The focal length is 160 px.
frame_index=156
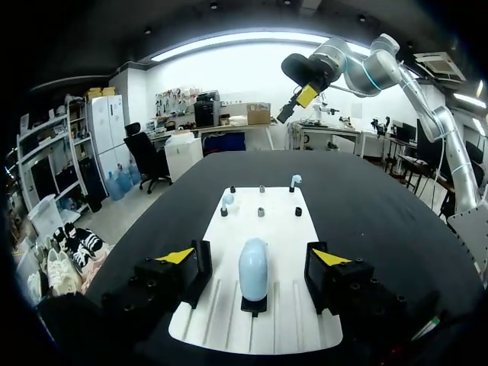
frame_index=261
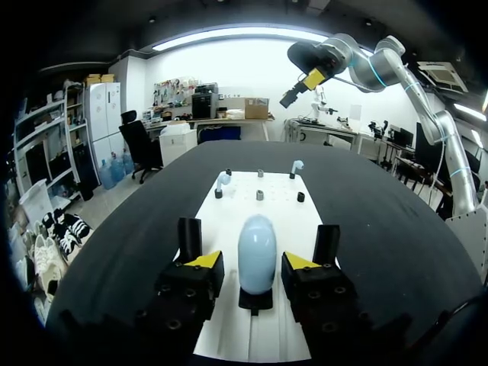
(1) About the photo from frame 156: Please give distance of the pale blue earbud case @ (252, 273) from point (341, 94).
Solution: 3.47 m
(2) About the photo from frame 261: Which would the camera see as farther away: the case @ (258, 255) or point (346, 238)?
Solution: point (346, 238)
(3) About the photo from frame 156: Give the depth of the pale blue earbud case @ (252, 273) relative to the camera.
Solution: 0.11 m
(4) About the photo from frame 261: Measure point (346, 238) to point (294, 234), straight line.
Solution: 0.07 m
